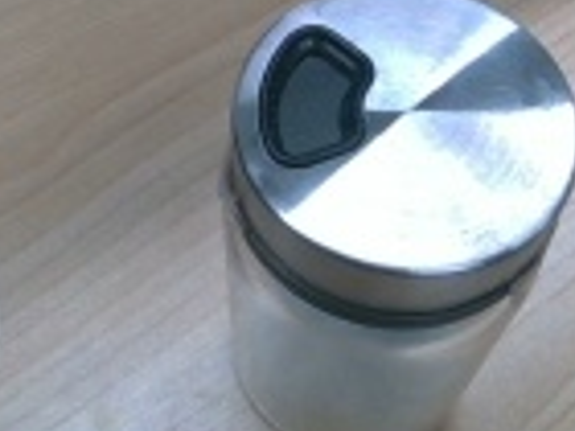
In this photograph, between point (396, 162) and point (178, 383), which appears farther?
point (178, 383)

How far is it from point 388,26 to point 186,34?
0.17 metres

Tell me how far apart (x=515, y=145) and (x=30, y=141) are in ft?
0.64

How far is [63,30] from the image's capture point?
338mm

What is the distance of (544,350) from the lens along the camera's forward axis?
11.25 inches

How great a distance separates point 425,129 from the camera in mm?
177

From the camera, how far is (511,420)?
0.28 m

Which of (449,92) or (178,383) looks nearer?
(449,92)

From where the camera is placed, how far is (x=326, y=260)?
168 mm

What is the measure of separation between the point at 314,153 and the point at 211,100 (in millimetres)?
158

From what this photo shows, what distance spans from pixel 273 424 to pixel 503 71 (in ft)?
0.43

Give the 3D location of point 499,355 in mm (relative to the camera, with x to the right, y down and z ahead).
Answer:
(67, 43, 284)

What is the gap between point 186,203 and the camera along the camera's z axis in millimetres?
304

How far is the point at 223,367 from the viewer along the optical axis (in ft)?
0.91

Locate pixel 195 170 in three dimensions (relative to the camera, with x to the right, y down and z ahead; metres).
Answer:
(-0.032, -0.016, 0.311)

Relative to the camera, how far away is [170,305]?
286 mm

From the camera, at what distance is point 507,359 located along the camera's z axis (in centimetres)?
28.3

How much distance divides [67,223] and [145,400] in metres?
0.07

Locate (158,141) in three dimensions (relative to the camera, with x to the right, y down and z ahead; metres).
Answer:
(-0.046, -0.027, 0.316)

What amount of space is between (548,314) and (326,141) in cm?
14.7

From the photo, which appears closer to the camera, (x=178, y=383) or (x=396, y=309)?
(x=396, y=309)
